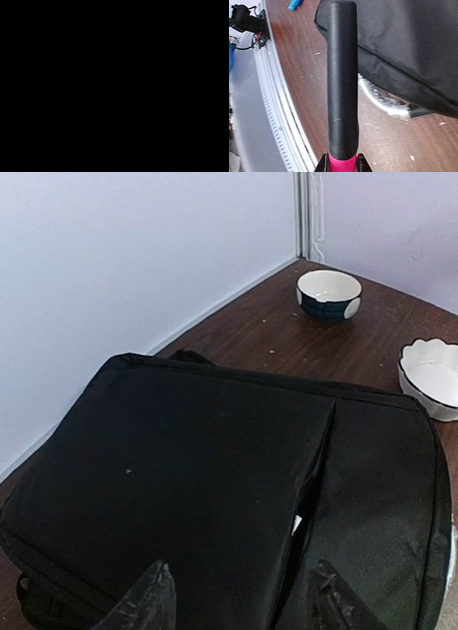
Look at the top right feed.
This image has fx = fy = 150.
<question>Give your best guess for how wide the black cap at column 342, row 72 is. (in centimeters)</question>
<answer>1.2 cm</answer>
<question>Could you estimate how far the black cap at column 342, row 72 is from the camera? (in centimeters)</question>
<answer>5.9 cm</answer>
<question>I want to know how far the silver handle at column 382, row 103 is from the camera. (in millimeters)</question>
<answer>225 mm</answer>
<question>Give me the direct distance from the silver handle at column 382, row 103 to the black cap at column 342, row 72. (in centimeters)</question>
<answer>18.2 cm</answer>
